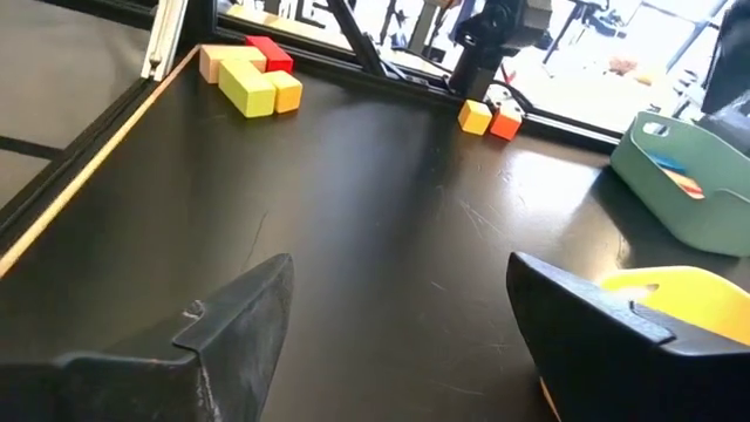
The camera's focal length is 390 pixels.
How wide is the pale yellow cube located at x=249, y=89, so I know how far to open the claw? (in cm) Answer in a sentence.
The estimated width of the pale yellow cube located at x=249, y=89 is 4.0 centimeters.
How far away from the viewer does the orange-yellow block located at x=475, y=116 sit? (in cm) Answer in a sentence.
The orange-yellow block located at x=475, y=116 appears at a camera distance of 49.2 centimeters.
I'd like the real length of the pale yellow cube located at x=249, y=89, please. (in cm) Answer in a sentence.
The maximum extent of the pale yellow cube located at x=249, y=89 is roughly 7.0 centimeters.
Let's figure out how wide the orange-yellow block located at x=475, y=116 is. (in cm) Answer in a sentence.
Edge to edge, the orange-yellow block located at x=475, y=116 spans 3.9 centimeters.
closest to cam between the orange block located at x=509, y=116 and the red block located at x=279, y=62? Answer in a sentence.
Of the orange block located at x=509, y=116 and the red block located at x=279, y=62, the shallower in depth is the red block.
